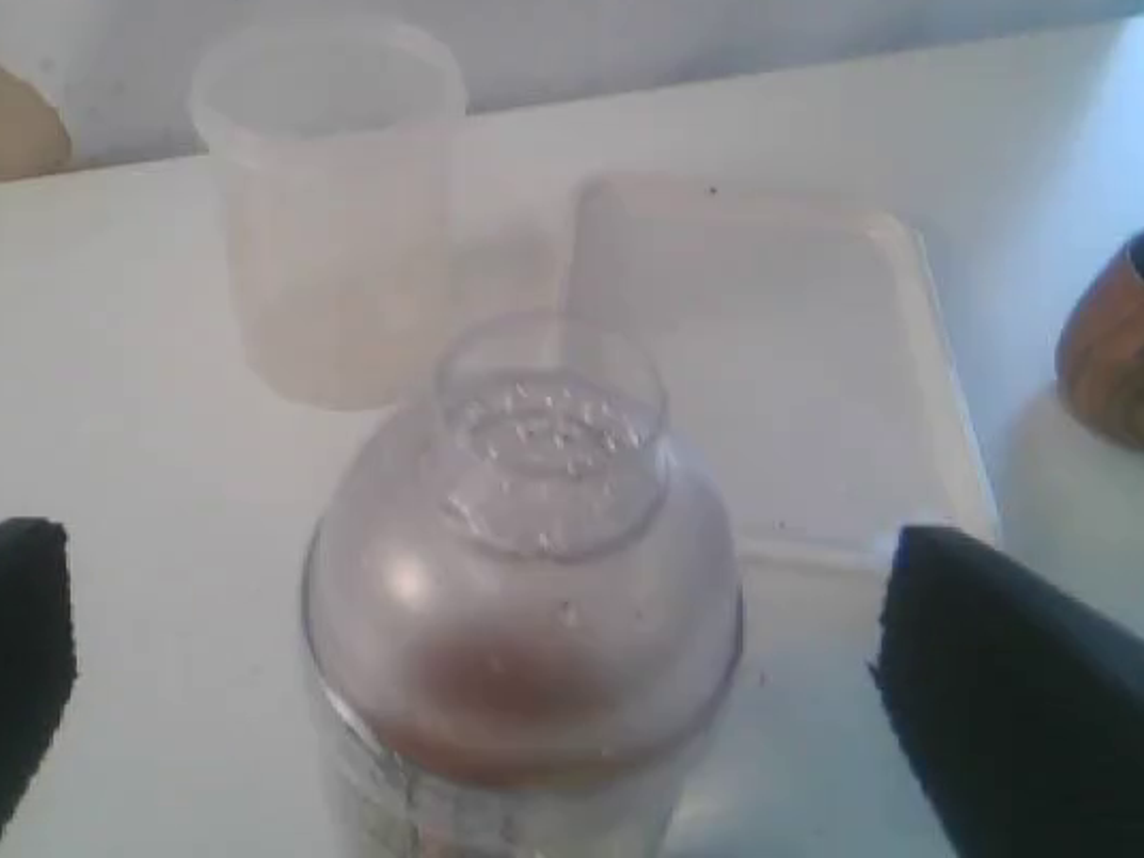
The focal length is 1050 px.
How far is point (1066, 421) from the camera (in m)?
0.446
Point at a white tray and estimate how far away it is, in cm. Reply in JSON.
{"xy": [786, 314], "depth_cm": 49.3}
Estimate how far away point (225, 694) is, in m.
0.338
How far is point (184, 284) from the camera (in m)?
0.499
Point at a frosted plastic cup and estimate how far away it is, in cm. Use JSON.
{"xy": [340, 184], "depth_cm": 35.8}
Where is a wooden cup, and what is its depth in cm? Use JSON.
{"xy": [1102, 346], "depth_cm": 41.3}
